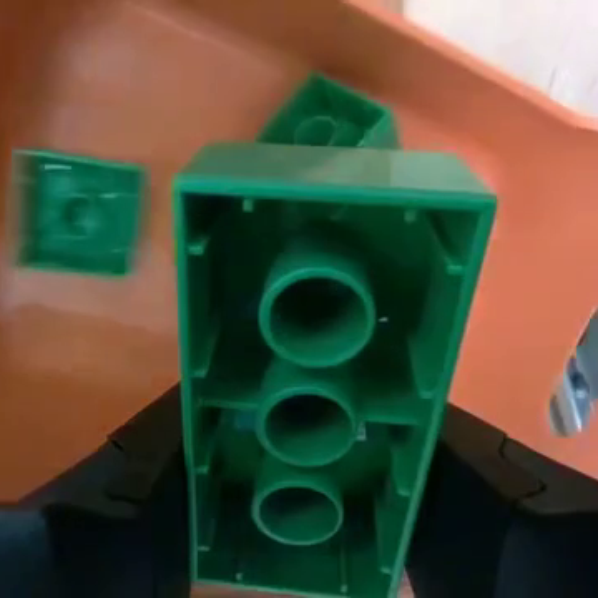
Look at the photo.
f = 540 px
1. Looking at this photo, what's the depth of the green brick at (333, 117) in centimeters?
16.8 cm.
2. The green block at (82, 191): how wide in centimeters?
3.5 cm.
